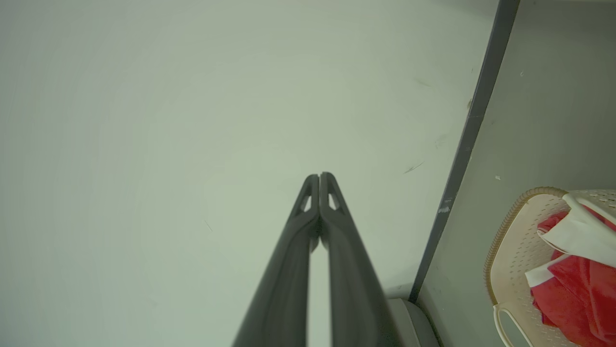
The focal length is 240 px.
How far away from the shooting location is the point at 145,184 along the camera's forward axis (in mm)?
591

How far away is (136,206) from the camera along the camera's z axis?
627 mm

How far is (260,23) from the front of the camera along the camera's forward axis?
1.367 feet

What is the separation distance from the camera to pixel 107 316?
0.957m

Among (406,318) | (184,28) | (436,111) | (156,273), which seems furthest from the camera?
(406,318)

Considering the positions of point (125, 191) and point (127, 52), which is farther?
point (125, 191)

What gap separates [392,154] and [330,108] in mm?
222

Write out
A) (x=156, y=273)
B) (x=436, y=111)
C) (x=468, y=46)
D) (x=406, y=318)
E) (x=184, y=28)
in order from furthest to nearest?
(x=406, y=318), (x=156, y=273), (x=436, y=111), (x=468, y=46), (x=184, y=28)

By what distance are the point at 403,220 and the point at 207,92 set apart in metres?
0.706

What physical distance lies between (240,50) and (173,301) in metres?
0.984

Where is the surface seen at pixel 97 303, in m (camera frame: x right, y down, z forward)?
(-0.828, 0.505, 0.888)

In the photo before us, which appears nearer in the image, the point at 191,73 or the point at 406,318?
the point at 191,73

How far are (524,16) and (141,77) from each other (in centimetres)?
74.4

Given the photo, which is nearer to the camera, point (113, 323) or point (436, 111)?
point (436, 111)

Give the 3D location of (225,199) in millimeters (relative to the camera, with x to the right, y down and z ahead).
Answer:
(-231, 72, 662)

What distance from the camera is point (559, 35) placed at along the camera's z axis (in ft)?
1.239

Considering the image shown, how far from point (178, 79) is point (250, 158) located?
0.754 ft

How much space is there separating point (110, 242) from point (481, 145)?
108.5cm

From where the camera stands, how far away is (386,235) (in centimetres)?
86.0

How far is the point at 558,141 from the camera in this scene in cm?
41.4

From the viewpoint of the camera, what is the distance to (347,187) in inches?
27.35

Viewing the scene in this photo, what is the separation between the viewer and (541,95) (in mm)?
432

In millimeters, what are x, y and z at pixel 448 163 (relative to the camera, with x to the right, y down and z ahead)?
(400, -31, 677)
